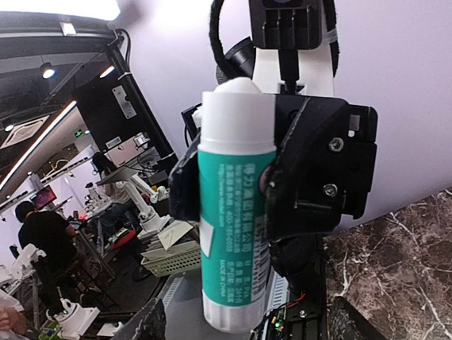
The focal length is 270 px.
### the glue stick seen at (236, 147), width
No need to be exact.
around 0.02 metres

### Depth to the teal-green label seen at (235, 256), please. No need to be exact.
around 0.08 metres

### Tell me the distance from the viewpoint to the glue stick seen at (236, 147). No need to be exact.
around 0.07 metres

